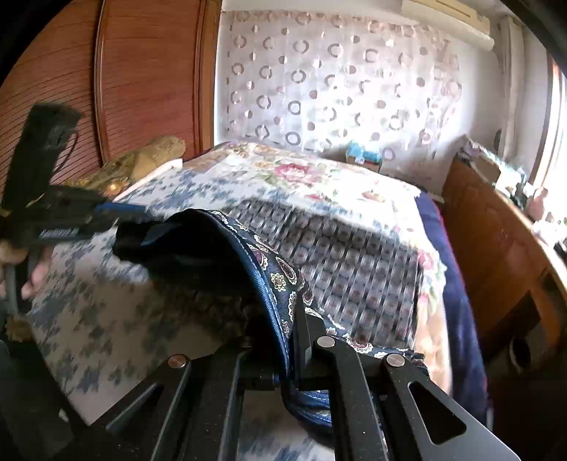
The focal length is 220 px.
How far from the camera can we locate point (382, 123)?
5.700 feet

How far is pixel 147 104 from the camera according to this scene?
82.1 cm

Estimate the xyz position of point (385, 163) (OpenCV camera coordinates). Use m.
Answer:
(0.947, -0.639, 1.919)

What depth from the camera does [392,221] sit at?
0.98 metres

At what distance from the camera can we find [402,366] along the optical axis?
5.9 centimetres

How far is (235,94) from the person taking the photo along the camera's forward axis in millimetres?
1956

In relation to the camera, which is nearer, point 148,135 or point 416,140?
point 148,135

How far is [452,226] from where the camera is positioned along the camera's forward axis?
5.040 feet

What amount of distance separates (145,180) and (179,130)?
882mm

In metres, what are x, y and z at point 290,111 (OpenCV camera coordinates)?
(0.058, -1.119, 1.928)

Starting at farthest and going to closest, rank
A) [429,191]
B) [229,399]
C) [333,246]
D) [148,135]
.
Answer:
1. [429,191]
2. [148,135]
3. [333,246]
4. [229,399]

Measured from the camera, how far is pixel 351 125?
6.066 ft

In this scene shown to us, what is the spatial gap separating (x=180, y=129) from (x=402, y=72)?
1796 millimetres

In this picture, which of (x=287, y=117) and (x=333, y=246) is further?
(x=287, y=117)

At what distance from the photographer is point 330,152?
6.735ft

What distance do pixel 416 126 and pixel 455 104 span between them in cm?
48.6

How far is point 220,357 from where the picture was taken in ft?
0.23

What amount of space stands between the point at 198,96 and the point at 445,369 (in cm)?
170.5

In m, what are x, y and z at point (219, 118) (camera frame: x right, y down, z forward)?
(-0.676, -1.201, 2.150)

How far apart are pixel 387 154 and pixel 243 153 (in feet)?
4.30

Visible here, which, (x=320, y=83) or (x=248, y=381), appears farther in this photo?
(x=320, y=83)

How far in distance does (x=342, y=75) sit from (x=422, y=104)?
74.7cm

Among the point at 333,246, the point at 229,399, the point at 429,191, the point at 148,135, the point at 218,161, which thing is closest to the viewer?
the point at 229,399
